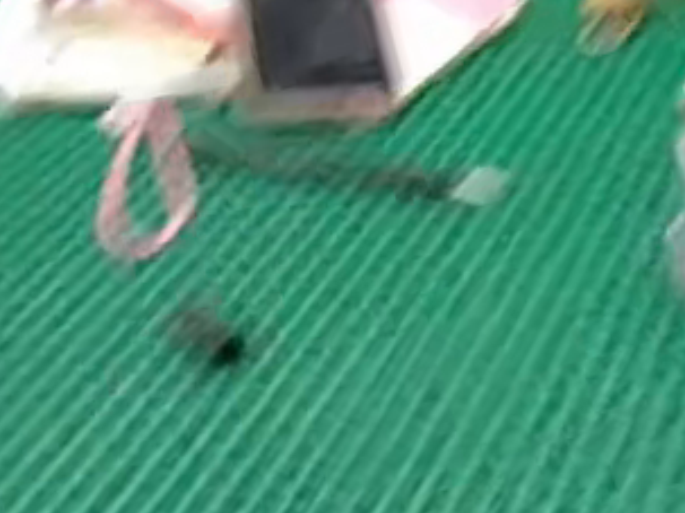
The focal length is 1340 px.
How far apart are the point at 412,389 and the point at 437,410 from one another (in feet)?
0.048

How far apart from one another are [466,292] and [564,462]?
10.1 cm

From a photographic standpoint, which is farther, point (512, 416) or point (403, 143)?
point (403, 143)

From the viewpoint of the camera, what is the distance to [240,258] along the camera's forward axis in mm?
557

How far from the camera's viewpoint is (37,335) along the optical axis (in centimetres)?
53.5

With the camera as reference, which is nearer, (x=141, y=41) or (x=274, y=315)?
(x=274, y=315)

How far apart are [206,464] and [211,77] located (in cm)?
24.0

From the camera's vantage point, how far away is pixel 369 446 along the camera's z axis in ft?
1.528

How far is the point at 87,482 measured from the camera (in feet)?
1.517

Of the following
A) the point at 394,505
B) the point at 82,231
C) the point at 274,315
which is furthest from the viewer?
the point at 82,231

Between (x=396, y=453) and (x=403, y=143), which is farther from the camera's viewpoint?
(x=403, y=143)

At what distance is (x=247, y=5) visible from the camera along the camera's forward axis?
0.660m

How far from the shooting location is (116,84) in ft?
2.151

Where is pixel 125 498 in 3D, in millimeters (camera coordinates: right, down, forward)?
(-73, 81, 454)

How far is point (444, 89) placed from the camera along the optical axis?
2.093 feet

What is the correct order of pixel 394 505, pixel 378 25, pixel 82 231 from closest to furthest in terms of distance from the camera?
pixel 394 505
pixel 82 231
pixel 378 25

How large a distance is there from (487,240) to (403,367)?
0.082 meters

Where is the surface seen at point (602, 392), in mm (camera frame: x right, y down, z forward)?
(93, 49, 476)

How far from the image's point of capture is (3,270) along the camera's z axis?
573 millimetres

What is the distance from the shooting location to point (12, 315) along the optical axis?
21.55 inches

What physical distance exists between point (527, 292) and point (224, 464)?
0.466 ft

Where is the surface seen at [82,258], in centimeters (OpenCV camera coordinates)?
(-11.0, 0.1, 57.0)

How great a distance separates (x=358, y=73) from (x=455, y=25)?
60 mm
